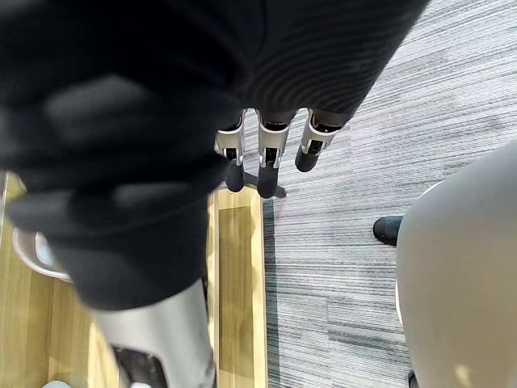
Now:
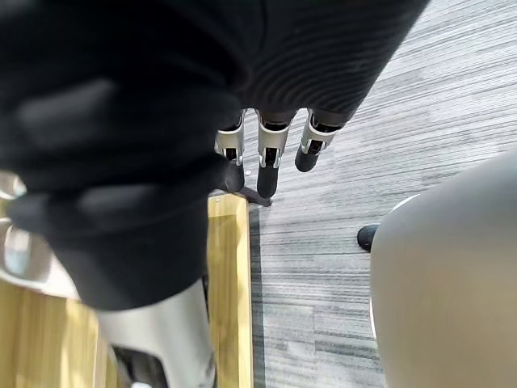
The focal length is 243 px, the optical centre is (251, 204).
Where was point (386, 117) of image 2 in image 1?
[407, 102]
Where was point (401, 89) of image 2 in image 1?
[424, 72]
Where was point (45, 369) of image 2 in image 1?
[74, 353]
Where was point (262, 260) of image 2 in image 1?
[276, 251]
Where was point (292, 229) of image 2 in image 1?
[306, 220]
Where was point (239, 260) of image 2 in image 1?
[253, 251]
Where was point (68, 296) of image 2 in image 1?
hidden
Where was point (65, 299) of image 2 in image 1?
hidden
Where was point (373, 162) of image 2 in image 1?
[392, 151]
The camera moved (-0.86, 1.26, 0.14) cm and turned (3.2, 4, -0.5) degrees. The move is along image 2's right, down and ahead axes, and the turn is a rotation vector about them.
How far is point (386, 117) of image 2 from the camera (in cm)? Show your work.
Same point in image 1: (407, 102)
Lens distortion: small
Without the rotation = (407, 102) rotated by (-3.2, -4, 0.5) degrees = (382, 123)
Shift in y = 123 − 117 = 6 px, too small to triangulate
Depth ≈ 56.6 cm
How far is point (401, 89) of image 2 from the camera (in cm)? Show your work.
Same point in image 1: (424, 72)
Lens distortion: small
Without the rotation = (424, 72) rotated by (-3.2, -4, 0.5) degrees = (396, 96)
Shift in y = 96 − 89 = 7 px, too small to triangulate
Depth ≈ 55.8 cm
